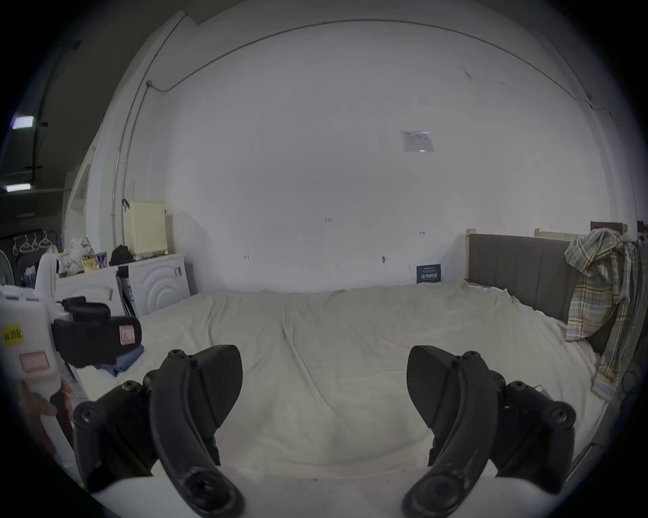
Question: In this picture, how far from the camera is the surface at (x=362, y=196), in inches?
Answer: Depth: 46.2 in.

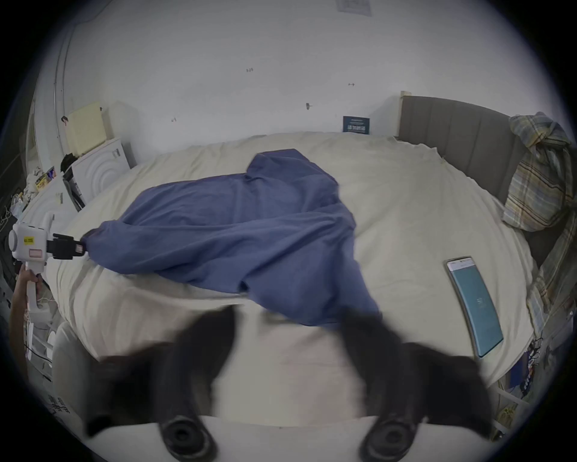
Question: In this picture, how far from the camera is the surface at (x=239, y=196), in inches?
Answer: Depth: 13.3 in.

